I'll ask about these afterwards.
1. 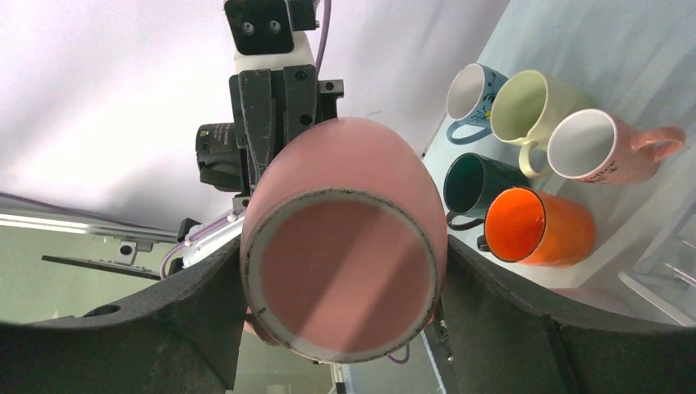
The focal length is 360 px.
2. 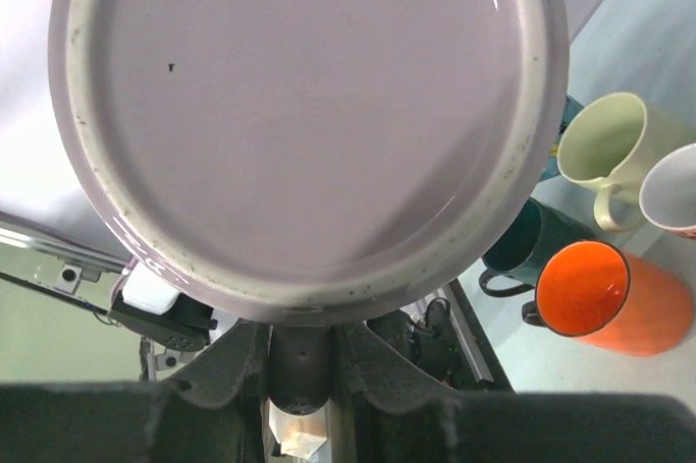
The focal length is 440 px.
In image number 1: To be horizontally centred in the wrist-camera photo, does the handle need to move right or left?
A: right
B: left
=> B
